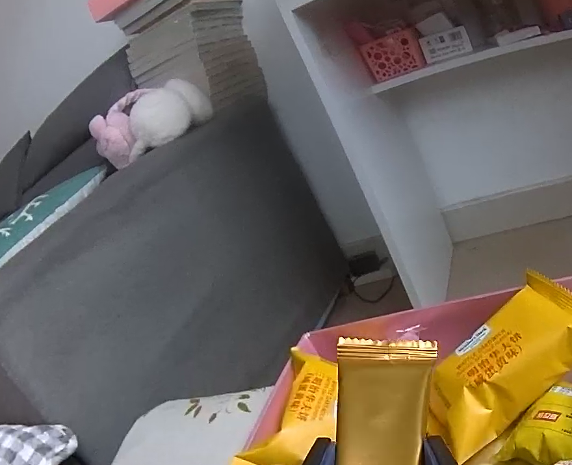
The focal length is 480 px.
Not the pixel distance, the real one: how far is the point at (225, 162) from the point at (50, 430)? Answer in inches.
roughly 21.9 inches
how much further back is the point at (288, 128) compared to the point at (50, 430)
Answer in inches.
Approximately 26.3 inches.
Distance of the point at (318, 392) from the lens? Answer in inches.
It's roughly 11.2 inches from the lens.
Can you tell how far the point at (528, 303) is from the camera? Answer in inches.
9.5 inches, roughly.
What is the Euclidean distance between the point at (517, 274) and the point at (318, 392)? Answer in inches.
They're about 30.4 inches apart.
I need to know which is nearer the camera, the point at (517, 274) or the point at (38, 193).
The point at (517, 274) sits closer.
